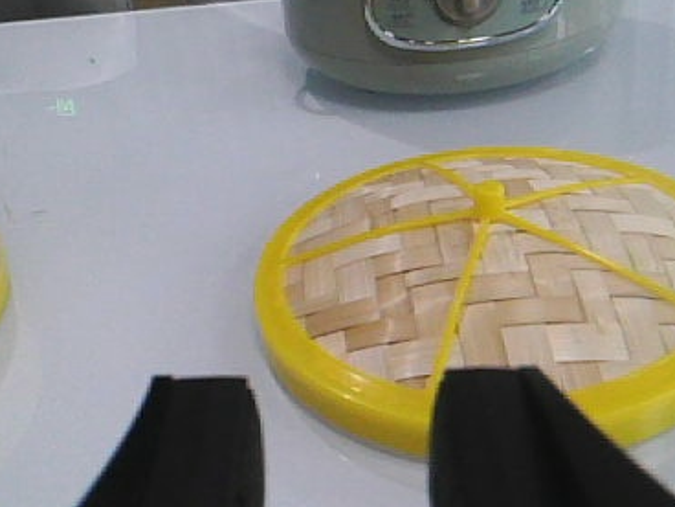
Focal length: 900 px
The distance from the camera to pixel (620, 298) is 36 centimeters.
Looking through the camera, pixel (299, 13) is about 61 centimeters away.
The camera depth at pixel (538, 327) is 35 centimeters.
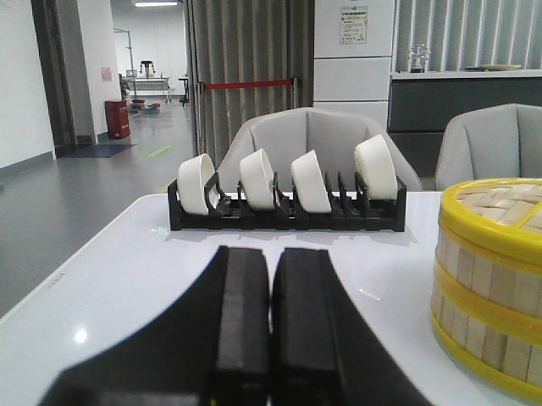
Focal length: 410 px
The distance from the camera to pixel (289, 327) is 8 centimeters.
Looking through the camera, pixel (306, 315) is about 9 centimeters away.
The camera depth at pixel (445, 375) is 38 centimeters.
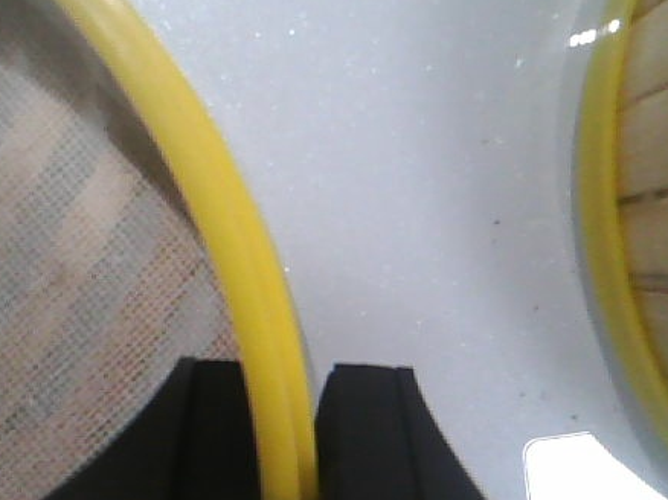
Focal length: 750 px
The distance from the camera to pixel (397, 392) is 11 centimeters.
Looking through the camera, pixel (354, 336) is about 17 centimeters away.
The camera depth at pixel (89, 226) is 14 centimeters.
